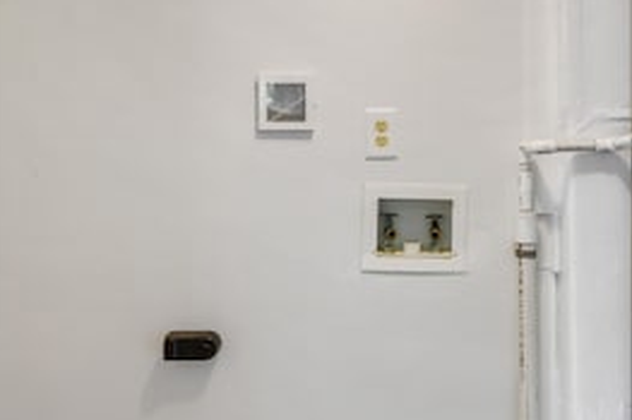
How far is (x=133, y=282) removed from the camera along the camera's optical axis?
177 centimetres

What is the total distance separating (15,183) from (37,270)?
0.25 m

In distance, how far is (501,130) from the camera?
1689 millimetres

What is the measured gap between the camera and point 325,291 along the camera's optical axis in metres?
1.74

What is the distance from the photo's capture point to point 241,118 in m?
1.73

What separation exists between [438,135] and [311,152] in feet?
1.20

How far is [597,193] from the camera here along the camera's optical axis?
1.54m

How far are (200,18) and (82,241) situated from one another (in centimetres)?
71

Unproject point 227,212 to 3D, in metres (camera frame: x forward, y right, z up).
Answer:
(1.75, -0.24, 0.00)

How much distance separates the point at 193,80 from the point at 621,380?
1.41m

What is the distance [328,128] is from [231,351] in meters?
0.69

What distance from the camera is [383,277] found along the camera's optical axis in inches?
67.9

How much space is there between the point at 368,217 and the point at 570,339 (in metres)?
0.63

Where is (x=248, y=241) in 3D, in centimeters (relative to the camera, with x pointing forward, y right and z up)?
(175, -18, -9)

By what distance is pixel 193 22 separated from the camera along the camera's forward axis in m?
1.73

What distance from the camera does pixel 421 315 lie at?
172 centimetres

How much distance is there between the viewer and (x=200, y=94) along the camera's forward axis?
174 centimetres

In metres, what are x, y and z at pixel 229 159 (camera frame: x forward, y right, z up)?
(1.74, -0.24, 0.15)
